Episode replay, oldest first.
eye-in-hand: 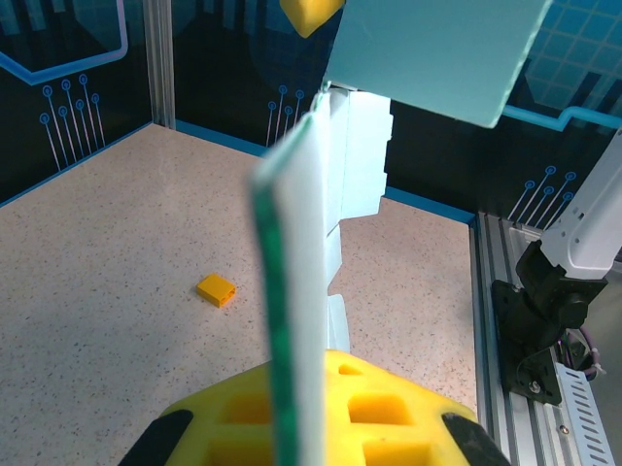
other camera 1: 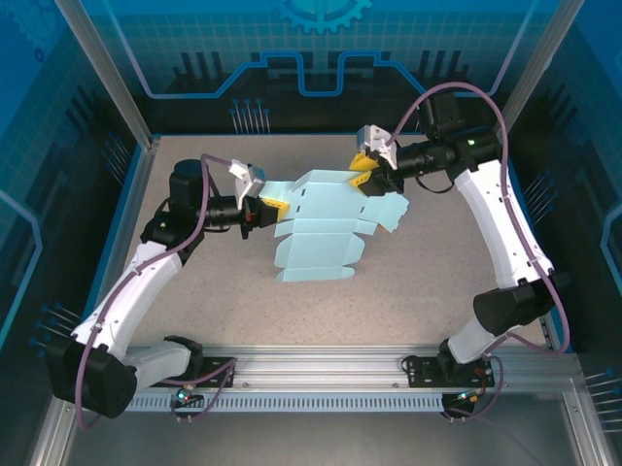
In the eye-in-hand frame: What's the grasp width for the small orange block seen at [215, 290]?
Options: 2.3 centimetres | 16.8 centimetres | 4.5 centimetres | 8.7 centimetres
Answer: 4.5 centimetres
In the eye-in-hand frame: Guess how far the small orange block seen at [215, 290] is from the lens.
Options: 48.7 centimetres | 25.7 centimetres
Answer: 48.7 centimetres
